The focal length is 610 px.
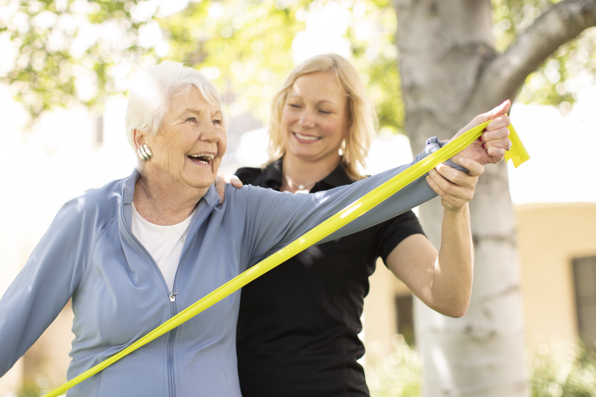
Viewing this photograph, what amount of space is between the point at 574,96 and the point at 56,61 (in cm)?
511

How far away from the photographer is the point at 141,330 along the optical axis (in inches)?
74.6

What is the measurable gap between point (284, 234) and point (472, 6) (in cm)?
244

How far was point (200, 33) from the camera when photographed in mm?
7067

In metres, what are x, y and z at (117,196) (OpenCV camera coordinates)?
(-0.61, -0.01, 2.09)

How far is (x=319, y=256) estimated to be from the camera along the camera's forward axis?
2.30 metres

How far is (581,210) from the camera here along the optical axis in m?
10.7

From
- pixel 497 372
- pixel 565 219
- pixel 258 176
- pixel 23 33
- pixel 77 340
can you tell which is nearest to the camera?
pixel 77 340

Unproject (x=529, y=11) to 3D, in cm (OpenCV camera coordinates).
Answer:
(244, -197, 641)

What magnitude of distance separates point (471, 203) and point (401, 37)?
120 centimetres

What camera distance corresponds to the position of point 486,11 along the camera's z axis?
3.95 meters

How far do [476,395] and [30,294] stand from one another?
101 inches

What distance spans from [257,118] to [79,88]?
316 centimetres

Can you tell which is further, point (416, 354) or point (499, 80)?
point (416, 354)

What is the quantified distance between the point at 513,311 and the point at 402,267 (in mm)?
1705

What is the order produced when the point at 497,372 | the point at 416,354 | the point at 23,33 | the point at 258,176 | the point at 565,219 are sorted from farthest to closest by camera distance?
1. the point at 565,219
2. the point at 416,354
3. the point at 23,33
4. the point at 497,372
5. the point at 258,176

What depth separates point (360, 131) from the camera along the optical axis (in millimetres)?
2692

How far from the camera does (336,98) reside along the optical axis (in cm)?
260

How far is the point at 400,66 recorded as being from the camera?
406 cm

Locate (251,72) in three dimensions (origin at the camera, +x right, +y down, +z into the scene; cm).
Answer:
(-61, -167, 811)

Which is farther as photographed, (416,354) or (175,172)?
(416,354)

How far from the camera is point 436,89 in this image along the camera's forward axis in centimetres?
386
